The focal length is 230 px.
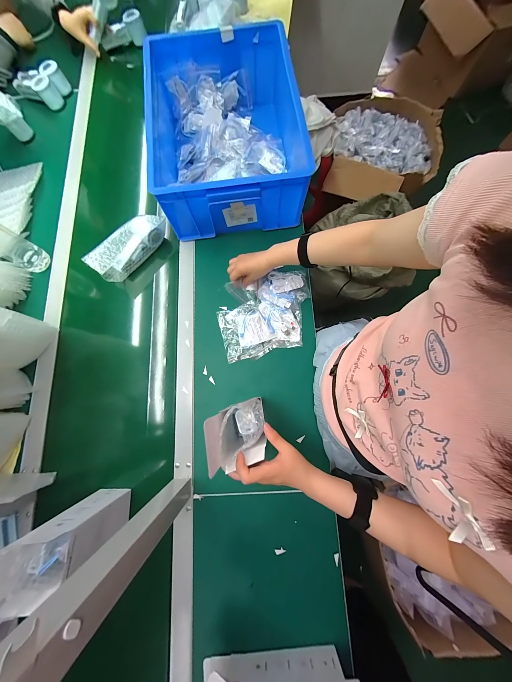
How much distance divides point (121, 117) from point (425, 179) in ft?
4.43

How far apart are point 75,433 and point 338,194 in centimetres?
138.1

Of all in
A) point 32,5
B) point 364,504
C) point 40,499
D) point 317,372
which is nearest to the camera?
point 364,504

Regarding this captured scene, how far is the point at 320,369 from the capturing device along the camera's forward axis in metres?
0.45

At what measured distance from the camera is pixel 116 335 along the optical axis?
3.424 feet

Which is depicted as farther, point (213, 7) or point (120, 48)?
point (120, 48)

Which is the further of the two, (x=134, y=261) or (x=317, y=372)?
(x=134, y=261)

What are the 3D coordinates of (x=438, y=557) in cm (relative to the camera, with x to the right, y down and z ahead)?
(22.3, 26.4, 27.9)

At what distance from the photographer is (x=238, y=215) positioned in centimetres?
56.6

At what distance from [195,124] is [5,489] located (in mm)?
1011

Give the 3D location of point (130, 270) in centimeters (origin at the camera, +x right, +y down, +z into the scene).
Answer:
(-32.8, -18.3, 59.5)

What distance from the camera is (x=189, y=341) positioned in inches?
22.09

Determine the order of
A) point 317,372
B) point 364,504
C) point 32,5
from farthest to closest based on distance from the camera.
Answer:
point 32,5, point 317,372, point 364,504

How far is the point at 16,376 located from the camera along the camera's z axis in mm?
521

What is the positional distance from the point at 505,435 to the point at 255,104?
0.96 meters

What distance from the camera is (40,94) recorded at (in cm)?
69.0

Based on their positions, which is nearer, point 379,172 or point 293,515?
point 293,515

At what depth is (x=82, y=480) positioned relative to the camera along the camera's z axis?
0.62 m

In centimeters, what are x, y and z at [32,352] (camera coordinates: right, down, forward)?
(-53.0, 2.8, 54.3)

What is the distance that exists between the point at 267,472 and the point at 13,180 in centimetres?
101.6

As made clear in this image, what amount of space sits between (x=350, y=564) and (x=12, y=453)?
1372mm

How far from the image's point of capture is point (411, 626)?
0.71 meters

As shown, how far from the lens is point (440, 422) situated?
192 mm
